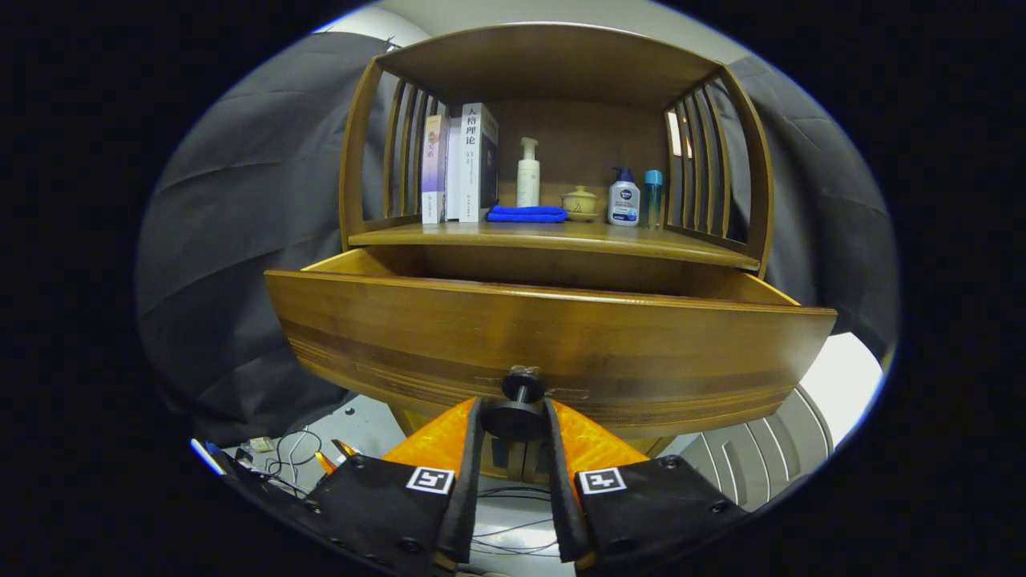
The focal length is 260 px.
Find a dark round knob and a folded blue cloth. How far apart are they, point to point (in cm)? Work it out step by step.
Dark round knob: pixel (521, 410), depth ≈ 11.8 cm
Folded blue cloth: pixel (527, 214), depth ≈ 42.6 cm
Difference in the image plane ≈ 22.9 cm
Depth difference = 42.6 − 11.8 = 30.8 cm
Distance = √(difference in the image plane² + depth difference²) = √(22.9² + 30.8²) = 38.4 cm
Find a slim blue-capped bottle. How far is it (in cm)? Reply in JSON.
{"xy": [653, 199], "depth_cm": 44.1}
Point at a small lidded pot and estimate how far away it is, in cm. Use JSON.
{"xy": [579, 202], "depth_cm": 46.8}
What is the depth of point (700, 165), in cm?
34.5
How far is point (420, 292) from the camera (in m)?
0.143
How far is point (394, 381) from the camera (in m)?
0.181
